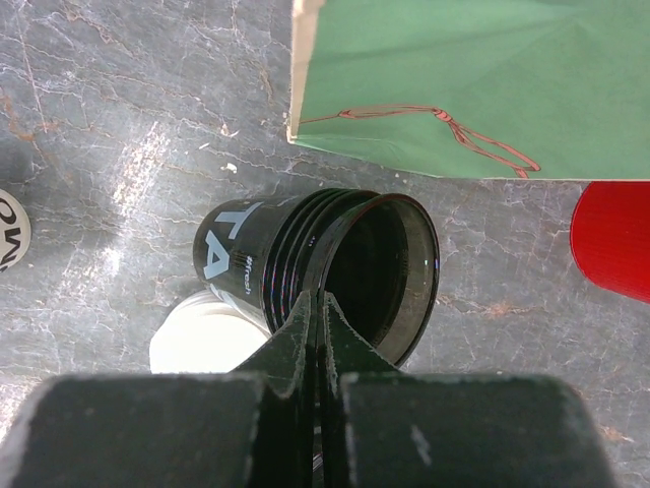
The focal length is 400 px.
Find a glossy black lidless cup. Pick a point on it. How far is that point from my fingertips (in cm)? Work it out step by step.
Where the fingertips would meet: at (318, 300), depth ~ 14.9 cm
Glossy black lidless cup: at (364, 246), depth ~ 20.9 cm
Forward = object depth - fingertip depth = 20.9 - 14.9 = 6.0 cm
Right of the fingertips ~ 2.3 cm
Down from the fingertips ~ -2.0 cm
Distance = sqrt(forward**2 + right**2 + down**2) = sqrt(6.0**2 + 2.3**2 + (-2.0)**2) = 6.7 cm
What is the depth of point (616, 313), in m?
0.324
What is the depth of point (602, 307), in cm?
32.2
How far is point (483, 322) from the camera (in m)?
0.315
